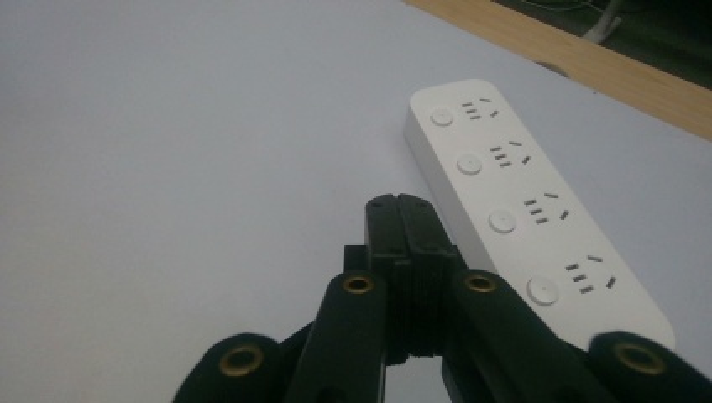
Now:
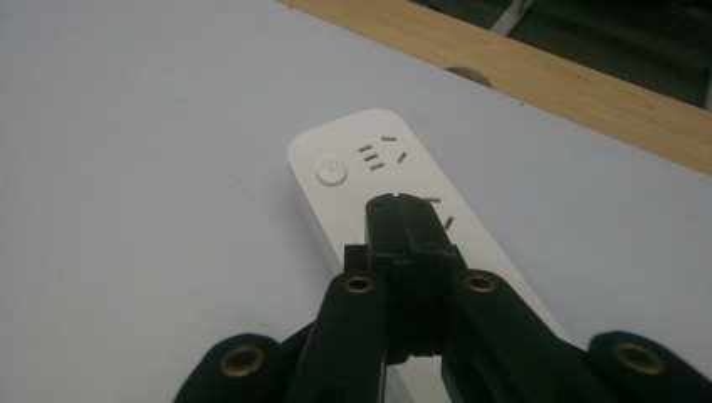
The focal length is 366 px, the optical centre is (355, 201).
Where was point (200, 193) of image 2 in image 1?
[338, 129]
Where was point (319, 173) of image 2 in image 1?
[433, 116]
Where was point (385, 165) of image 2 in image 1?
[481, 117]
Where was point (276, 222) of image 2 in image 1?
[391, 154]
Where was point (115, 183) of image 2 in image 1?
[279, 115]
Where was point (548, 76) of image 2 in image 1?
[623, 75]
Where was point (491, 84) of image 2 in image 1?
[568, 76]
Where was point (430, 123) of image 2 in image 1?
[515, 99]
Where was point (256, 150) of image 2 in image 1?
[378, 104]
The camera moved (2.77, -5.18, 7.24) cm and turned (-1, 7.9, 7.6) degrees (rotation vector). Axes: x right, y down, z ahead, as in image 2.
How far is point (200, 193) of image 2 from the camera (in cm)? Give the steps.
In image 1: (338, 129)
Lens distortion: small
With the camera's turn undone = (338, 129) rotated by (1, -7.9, -7.6) degrees = (277, 127)
Disparity in x = 277 - 200 = 77 px
Pixels from centre = 277 - 355 = -78 px
Depth = (focal length * move right - pixels from centre * move ahead) / disparity = (366 * 2.77 - (-78) * 7.24) / 77 = (1013.82 - (-564.72)) / 77 = 1578.54 / 77 = 20.5 cm
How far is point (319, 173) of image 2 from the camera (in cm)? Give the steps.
In image 1: (433, 116)
Lens distortion: small
With the camera's turn undone = (433, 116) rotated by (1, -7.9, -7.6) degrees = (370, 105)
Disparity in y = 105 - 173 = -68 px
Pixels from centre = 105 - 201 = -96 px
Depth = (focal length * move down - pixels from centre * move ahead) / disparity = (366 * (-5.18) - (-96) * 7.24) / (-68) = (-1895.88 - (-695.04)) / (-68) = -1200.84 / (-68) = 17.7 cm
